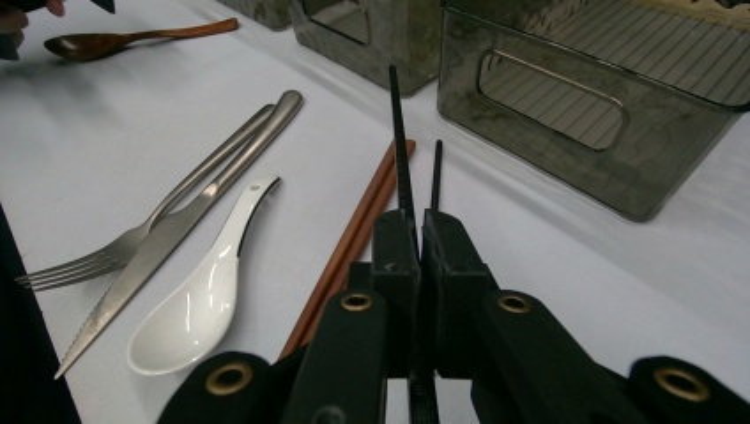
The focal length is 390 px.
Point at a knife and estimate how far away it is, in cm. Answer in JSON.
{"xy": [176, 225], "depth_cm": 23.1}
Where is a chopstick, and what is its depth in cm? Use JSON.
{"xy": [379, 191], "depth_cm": 23.5}
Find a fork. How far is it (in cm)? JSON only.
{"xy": [108, 260], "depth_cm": 21.8}
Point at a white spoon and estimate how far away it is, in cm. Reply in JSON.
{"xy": [183, 327], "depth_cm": 18.1}
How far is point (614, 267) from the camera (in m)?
0.193
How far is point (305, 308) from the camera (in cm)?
19.1
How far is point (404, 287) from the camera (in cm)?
7.4
